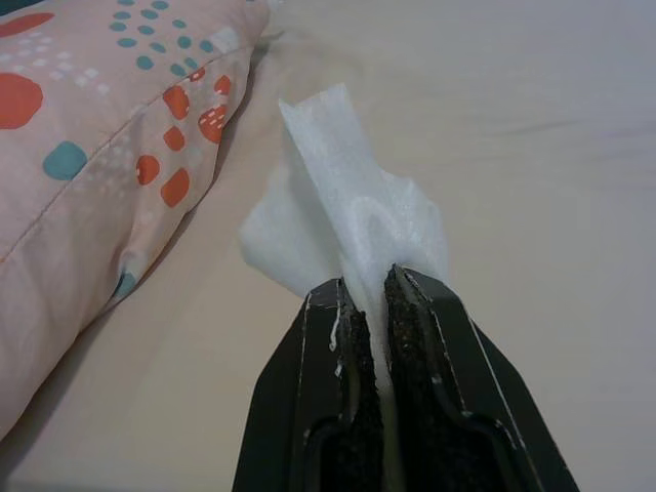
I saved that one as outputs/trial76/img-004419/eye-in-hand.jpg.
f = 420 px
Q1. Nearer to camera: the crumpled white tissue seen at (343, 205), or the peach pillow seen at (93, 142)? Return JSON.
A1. {"result": "crumpled white tissue"}

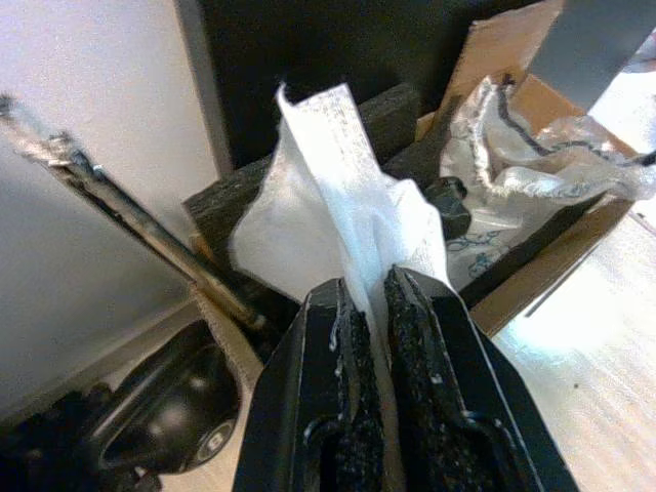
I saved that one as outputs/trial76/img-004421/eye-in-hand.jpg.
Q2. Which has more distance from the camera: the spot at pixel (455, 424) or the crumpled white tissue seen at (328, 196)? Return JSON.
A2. {"result": "crumpled white tissue seen at (328, 196)"}

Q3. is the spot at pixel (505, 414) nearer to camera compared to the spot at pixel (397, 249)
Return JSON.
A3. {"result": true}

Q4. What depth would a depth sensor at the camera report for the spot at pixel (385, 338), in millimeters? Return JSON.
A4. {"result_mm": 87}

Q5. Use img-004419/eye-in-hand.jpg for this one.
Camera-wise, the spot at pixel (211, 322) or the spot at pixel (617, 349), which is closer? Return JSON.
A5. {"result": "spot at pixel (617, 349)"}

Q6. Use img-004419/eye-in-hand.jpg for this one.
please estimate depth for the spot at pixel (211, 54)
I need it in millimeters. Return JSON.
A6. {"result_mm": 422}

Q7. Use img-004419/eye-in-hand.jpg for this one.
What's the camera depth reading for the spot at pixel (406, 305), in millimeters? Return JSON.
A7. {"result_mm": 78}

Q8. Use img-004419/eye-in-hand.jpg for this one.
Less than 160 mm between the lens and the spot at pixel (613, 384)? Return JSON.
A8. {"result": false}

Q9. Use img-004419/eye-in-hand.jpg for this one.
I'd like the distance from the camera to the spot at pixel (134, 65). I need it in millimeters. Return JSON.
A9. {"result_mm": 352}

